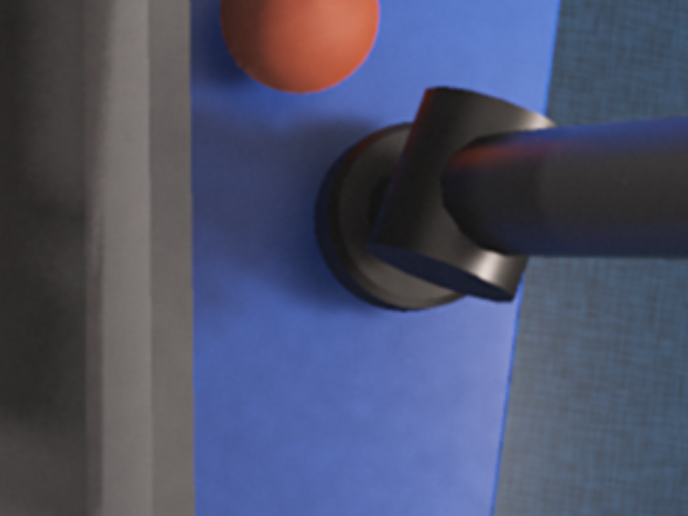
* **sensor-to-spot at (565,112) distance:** 181.9 cm
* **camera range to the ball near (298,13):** 82.4 cm
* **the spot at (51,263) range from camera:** 85.7 cm
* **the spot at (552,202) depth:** 69.2 cm
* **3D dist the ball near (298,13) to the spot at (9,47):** 12.9 cm
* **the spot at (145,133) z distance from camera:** 65.9 cm
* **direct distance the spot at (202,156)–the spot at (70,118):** 5.9 cm
